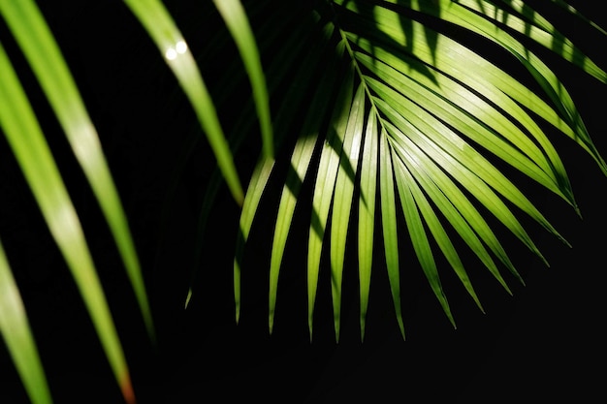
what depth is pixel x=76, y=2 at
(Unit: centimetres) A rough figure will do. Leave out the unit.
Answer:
89
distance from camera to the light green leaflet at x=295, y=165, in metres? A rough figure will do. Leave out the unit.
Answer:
0.69
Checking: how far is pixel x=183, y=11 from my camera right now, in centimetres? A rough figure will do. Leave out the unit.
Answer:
76
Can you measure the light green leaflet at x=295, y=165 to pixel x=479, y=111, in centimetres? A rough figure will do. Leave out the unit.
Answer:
17
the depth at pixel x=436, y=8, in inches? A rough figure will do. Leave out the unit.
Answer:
28
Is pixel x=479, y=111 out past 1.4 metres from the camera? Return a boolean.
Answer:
False
